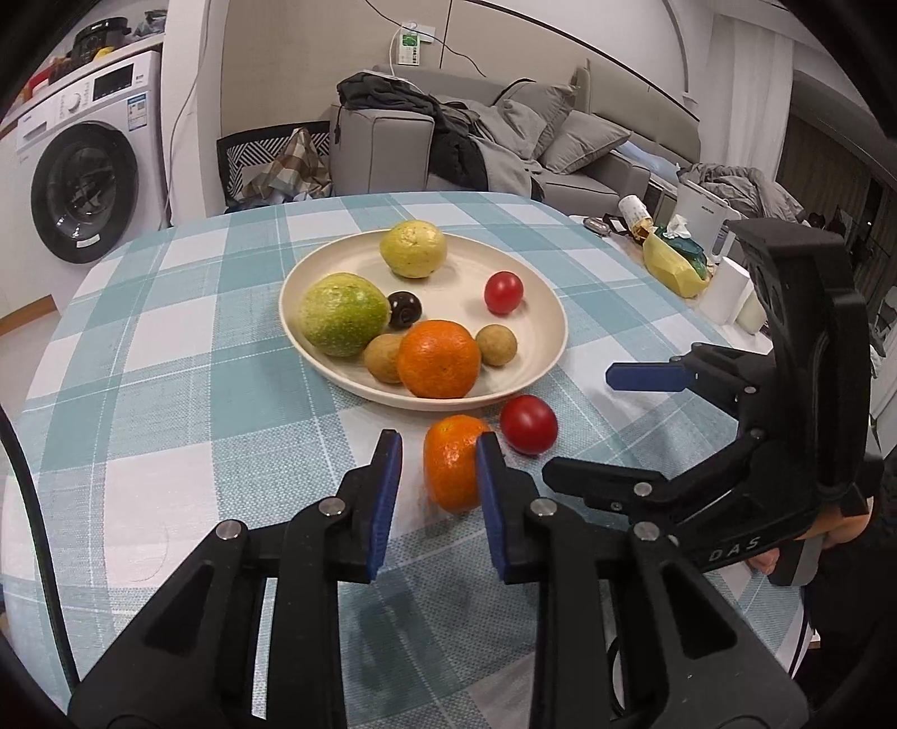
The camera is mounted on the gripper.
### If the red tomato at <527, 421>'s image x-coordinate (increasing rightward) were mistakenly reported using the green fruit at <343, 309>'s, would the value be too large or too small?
Too small.

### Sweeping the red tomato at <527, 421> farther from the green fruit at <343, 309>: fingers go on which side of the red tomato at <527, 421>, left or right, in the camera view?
Left.

